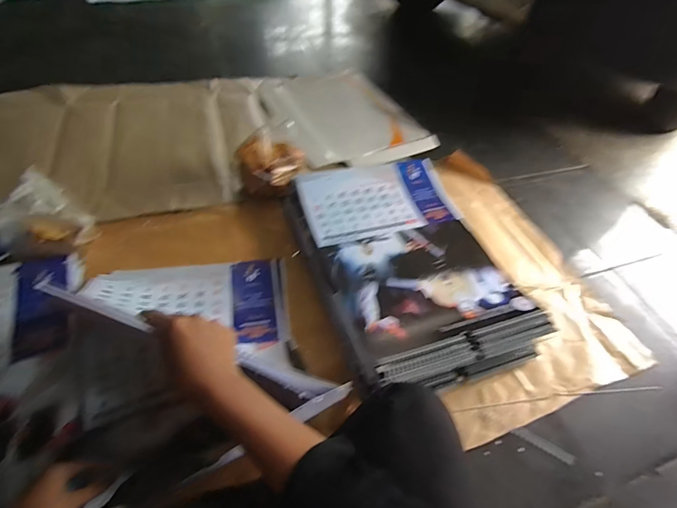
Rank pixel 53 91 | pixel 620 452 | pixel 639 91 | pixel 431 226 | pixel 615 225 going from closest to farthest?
pixel 620 452
pixel 431 226
pixel 615 225
pixel 53 91
pixel 639 91

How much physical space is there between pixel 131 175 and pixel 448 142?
1026 millimetres

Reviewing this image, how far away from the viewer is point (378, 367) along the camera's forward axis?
632 millimetres

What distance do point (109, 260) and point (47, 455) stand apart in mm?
404

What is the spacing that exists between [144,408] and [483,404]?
2.049ft

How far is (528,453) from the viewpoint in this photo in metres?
0.652

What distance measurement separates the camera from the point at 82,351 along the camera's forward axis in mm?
695

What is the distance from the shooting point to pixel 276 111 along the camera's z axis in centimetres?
132.6

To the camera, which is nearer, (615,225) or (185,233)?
(185,233)

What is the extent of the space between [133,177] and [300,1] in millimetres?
1903

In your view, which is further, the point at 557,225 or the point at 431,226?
the point at 557,225

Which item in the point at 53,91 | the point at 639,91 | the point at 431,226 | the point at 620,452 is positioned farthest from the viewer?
the point at 639,91

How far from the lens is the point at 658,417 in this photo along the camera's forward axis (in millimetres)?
698

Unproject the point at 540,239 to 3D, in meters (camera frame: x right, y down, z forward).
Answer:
(0.550, -0.039, 0.994)

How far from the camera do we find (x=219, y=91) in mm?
1364

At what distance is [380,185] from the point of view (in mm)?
971

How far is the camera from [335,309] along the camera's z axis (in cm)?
74.5

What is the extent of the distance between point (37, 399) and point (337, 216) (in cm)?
66.6

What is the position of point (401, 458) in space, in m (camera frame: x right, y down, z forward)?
(0.077, 0.246, 0.439)

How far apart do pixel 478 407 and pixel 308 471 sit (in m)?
0.485

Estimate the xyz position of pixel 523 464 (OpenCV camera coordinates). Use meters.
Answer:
(0.328, 0.372, 0.636)

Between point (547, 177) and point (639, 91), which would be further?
point (639, 91)

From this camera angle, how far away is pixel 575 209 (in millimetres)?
1164
